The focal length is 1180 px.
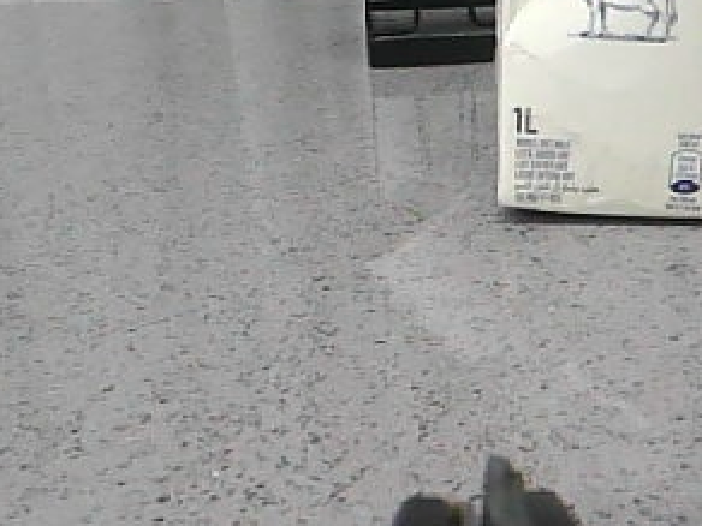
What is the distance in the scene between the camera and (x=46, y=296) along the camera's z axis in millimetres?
366

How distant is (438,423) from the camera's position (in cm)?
28.3

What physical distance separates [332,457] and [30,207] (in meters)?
0.208

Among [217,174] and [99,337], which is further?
[217,174]

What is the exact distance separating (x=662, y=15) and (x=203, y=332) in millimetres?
164

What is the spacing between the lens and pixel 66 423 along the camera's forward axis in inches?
11.68

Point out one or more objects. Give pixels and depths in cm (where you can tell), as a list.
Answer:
- milk [628,3]: 35.1 cm
- black mug rack [426,18]

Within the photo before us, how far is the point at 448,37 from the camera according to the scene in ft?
1.918

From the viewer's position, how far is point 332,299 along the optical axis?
35.2 cm

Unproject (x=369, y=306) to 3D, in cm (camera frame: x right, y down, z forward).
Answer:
(0.5, 1.3, 34.5)

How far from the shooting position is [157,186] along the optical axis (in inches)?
17.76

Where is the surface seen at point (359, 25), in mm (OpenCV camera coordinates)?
(5, -134, 675)

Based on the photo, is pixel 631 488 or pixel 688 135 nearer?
pixel 631 488

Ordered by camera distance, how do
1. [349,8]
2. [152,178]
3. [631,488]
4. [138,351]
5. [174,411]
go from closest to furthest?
[631,488]
[174,411]
[138,351]
[152,178]
[349,8]

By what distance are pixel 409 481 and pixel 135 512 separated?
5.9 centimetres

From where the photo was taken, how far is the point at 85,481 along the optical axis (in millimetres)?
273

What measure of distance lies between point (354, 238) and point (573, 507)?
0.535 ft

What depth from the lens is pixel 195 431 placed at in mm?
288
